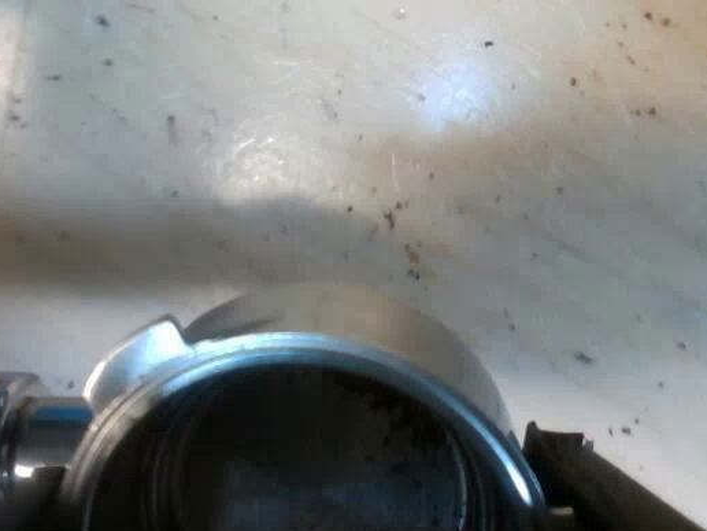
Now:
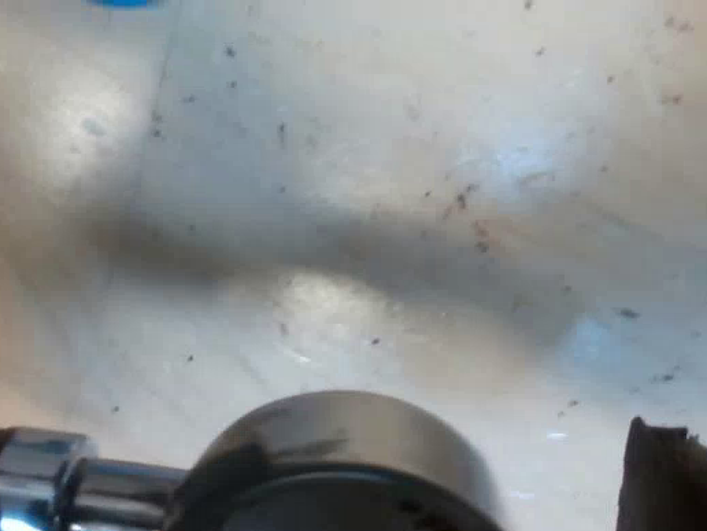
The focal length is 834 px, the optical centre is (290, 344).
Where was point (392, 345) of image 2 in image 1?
hidden
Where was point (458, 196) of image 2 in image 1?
[386, 214]
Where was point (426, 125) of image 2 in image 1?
[348, 125]
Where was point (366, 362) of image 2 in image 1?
hidden
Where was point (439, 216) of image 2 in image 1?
[363, 236]
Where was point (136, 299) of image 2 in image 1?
[0, 316]
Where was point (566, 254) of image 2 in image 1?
[512, 286]
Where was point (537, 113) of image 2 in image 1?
[482, 117]
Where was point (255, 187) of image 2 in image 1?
[140, 189]
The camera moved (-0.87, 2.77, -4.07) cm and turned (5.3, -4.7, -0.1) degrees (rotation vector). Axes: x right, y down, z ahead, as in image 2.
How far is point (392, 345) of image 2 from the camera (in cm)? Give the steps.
In image 1: hidden, so can't triangulate
Depth ≈ 24.4 cm
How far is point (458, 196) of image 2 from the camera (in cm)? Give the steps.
In image 1: (386, 214)
Lens distortion: small
Without the rotation = (386, 214) rotated by (-5.3, 4.7, 0.1) degrees = (455, 291)
Parallax in y = 291 − 196 = 95 px
Pixels from centre = 291 − 344 = -53 px
Depth = (focal length × move down − pixels from centre × move ahead) / parallax = (834 × 2.77 − (-53) × (-4.07)) / 95 = (2310.18 − 215.71) / 95 = 2094.47 / 95 = 22.0 cm
